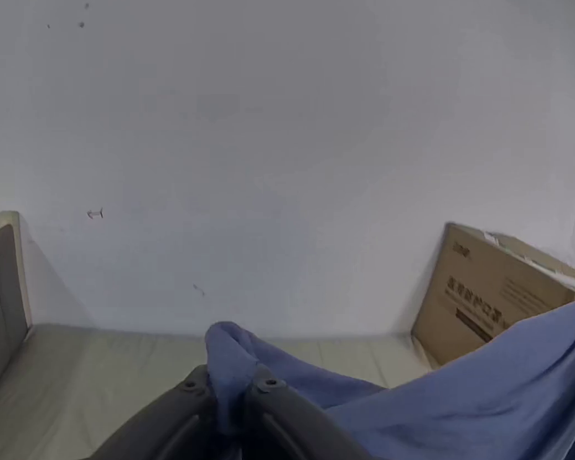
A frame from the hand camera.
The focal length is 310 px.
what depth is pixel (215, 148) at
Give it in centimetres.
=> approximately 84.1 centimeters
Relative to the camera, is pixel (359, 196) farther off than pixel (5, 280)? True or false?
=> true
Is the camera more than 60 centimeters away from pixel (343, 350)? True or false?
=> true
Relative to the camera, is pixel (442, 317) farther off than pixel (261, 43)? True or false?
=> true
